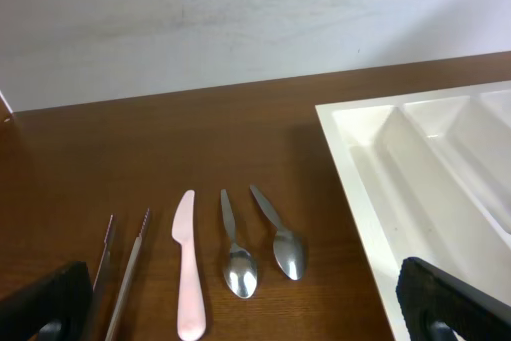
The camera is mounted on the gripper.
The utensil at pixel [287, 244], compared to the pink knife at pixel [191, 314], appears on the right side in the image.
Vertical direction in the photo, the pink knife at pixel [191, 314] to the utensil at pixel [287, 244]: up.
